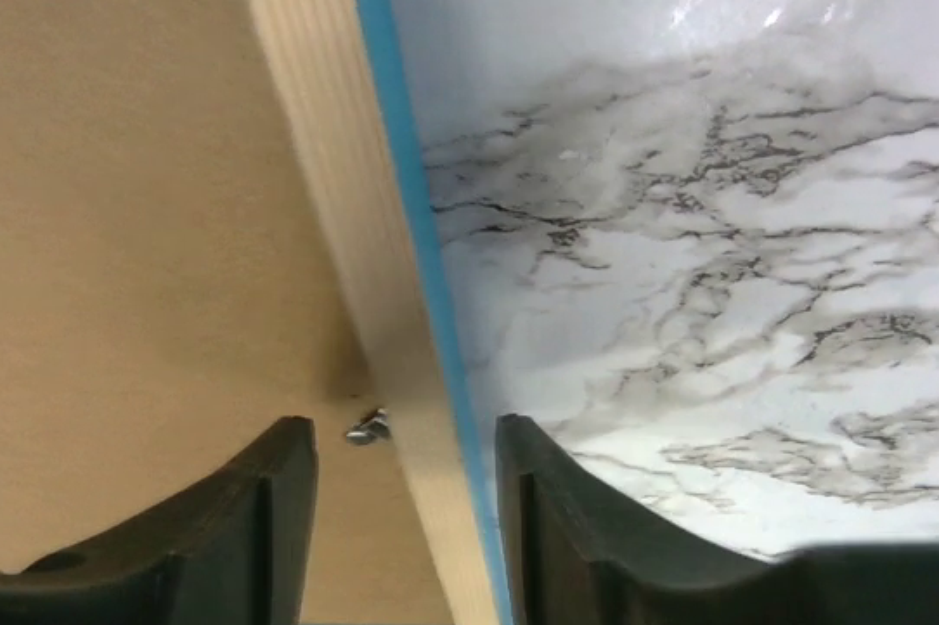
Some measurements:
Are my finger tips less than 6.1 centimeters off from the blue strip at <373, 6>? No.
